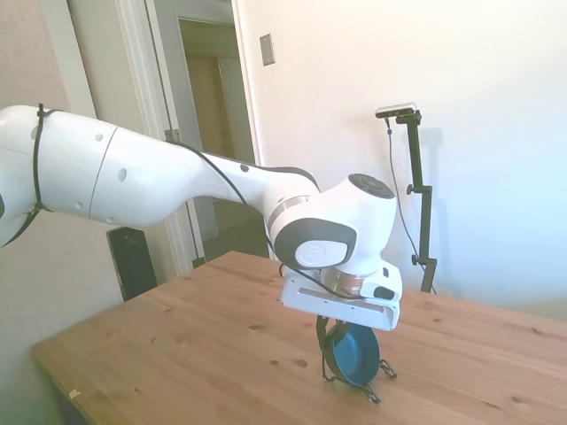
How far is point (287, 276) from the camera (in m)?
0.572
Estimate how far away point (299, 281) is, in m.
0.565
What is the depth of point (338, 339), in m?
0.619
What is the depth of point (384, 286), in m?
0.519
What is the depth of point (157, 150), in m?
0.386
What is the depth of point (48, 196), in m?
0.346
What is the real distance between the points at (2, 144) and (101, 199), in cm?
9.6
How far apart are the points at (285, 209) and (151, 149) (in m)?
0.180
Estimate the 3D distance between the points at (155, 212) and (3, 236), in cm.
15.1
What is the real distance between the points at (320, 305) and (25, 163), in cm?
44.4
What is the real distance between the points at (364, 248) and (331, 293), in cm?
11.4
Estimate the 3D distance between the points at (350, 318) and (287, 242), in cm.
22.0
